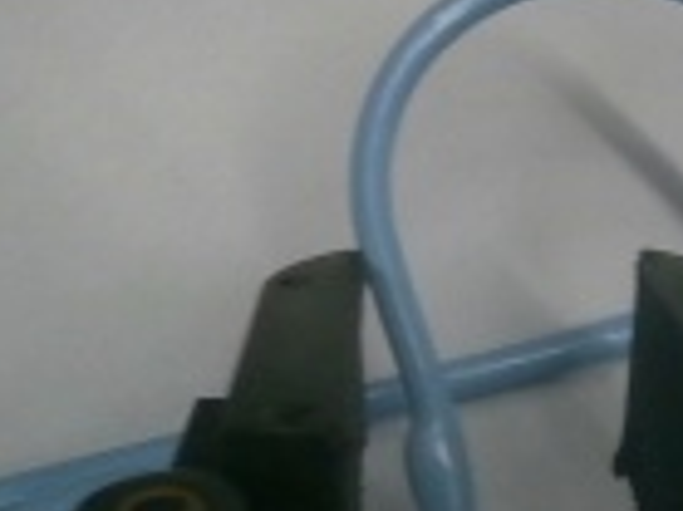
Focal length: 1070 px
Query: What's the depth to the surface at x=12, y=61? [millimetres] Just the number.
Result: 143
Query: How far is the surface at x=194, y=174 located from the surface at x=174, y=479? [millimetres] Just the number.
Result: 70
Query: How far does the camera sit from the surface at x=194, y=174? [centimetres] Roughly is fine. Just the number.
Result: 14
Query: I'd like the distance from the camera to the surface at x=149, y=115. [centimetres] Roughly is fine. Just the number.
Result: 14
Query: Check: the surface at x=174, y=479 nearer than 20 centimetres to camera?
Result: yes
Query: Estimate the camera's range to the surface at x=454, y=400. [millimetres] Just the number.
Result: 122
